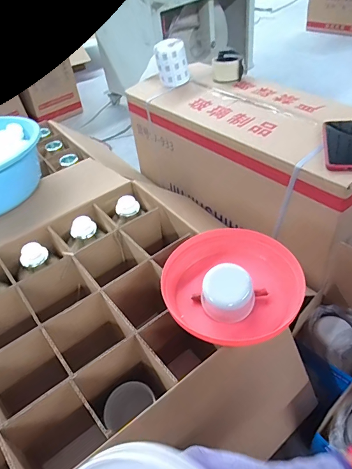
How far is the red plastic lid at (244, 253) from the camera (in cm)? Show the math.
Endpoints: (160, 287), (306, 287)
True span: about 24.2 cm
Span in pixels = 306 - 160 = 146 px
Focal length: about 370 px
Distance from the camera = focal length * true span / span in pixels = 370 * 24.2 / 146 = 61.3 cm
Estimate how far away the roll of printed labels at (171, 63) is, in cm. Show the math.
Endpoints: (166, 38), (177, 87)
True span: about 14.0 cm
Span in pixels = sqrt((177 - 166)^2 + (87 - 38)^2) = 50 px
Distance from the camera = focal length * true span / span in pixels = 370 * 14.0 / 50 = 103.6 cm
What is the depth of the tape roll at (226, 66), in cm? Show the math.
Endpoints: (228, 49), (228, 83)
True span: about 9.5 cm
Span in pixels = 83 - 49 = 34 px
Distance from the camera = focal length * true span / span in pixels = 370 * 9.5 / 34 = 103.4 cm
